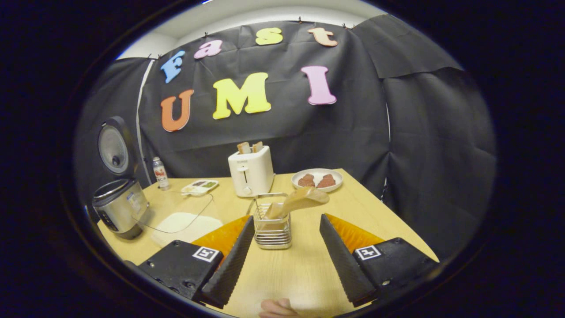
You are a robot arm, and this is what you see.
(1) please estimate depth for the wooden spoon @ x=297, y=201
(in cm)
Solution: 19.7 centimeters or so.
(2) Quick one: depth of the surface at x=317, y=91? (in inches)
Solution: It's 26.9 inches away.
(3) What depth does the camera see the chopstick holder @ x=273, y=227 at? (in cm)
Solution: Roughly 24.3 centimeters.
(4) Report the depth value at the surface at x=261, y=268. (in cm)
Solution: About 18.5 centimeters from the camera.
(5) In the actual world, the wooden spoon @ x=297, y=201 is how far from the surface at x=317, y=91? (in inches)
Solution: Around 28.6 inches, point to point.
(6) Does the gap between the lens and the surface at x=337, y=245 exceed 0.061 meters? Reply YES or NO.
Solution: YES
